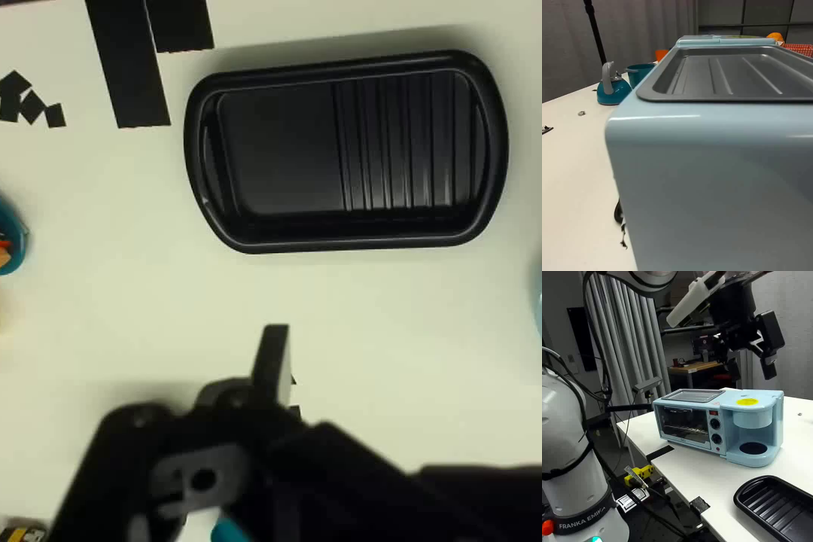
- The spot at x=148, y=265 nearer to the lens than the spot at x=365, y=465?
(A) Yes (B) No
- (B) No
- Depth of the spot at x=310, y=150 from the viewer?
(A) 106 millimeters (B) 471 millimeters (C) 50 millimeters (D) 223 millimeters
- (B) 471 millimeters
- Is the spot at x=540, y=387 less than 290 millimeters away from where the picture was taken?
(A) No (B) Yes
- (A) No
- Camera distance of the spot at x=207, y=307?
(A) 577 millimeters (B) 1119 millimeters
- (A) 577 millimeters
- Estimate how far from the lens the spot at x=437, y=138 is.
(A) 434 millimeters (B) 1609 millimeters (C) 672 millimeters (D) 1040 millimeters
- (A) 434 millimeters
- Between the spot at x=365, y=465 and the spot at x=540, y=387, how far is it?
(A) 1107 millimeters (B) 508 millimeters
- (B) 508 millimeters
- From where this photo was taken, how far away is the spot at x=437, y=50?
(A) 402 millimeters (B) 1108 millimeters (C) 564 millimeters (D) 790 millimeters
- (A) 402 millimeters
